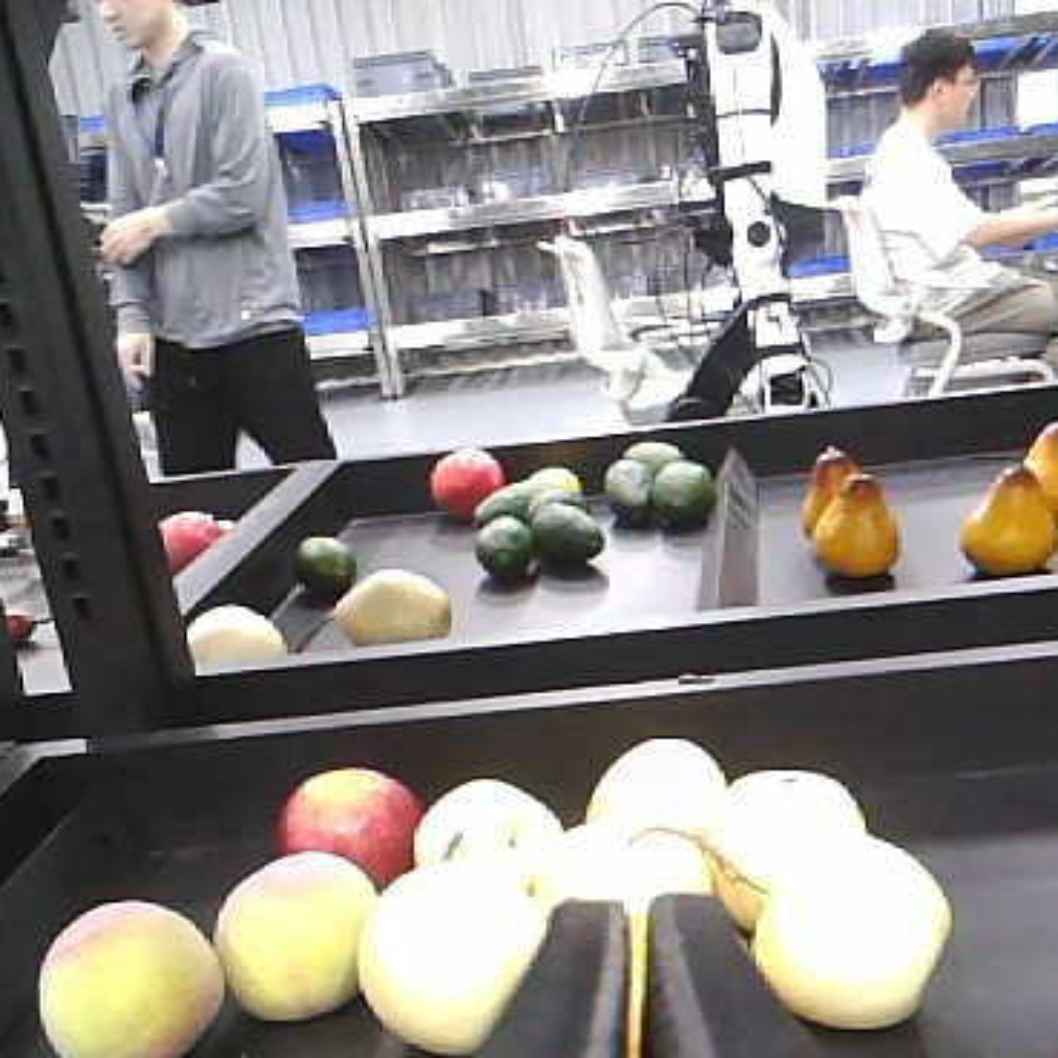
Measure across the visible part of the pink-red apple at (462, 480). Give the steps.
Real size ≈ 7.9 cm
Opposite edges: (439, 505), (489, 454)
Size in the image = √((489 − 439)² + (505 − 454)²) = 71 px
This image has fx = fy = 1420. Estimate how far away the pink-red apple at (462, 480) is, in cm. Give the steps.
Depth = focal length × real size / size in the image = 1420 × 7.9 / 71 = 158.0 cm
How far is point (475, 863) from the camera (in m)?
0.646
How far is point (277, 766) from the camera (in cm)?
85.3
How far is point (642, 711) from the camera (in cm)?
83.3
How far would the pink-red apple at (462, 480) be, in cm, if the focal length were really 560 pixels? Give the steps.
Depth = focal length × real size / size in the image = 560 × 7.9 / 71 = 62.3 cm
